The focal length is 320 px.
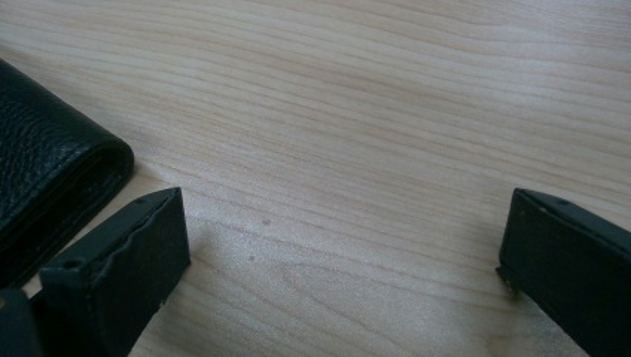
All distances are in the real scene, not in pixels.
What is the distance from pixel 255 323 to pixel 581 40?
16.8 cm

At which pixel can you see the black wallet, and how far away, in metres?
(46, 170), 0.087 metres

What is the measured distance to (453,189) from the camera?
10.5cm

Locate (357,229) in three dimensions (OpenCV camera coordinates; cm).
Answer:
(1.3, 1.6, 9.9)

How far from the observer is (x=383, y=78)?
0.127m

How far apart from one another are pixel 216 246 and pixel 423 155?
0.074 m

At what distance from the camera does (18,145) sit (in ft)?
0.297

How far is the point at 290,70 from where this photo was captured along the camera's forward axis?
12.9cm

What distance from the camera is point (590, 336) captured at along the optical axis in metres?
0.062

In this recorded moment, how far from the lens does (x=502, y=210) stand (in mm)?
102

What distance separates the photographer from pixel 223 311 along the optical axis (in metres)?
0.089

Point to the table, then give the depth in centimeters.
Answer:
(387, 112), 11.9 centimeters

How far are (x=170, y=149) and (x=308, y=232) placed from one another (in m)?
0.057

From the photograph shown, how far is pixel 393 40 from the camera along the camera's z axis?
0.136m

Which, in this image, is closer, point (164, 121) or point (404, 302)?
point (404, 302)

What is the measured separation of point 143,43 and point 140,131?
0.152ft

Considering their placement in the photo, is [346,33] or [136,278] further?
[346,33]

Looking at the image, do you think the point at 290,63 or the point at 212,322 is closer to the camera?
the point at 212,322

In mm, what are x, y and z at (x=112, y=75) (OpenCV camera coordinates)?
(-81, -41, 128)
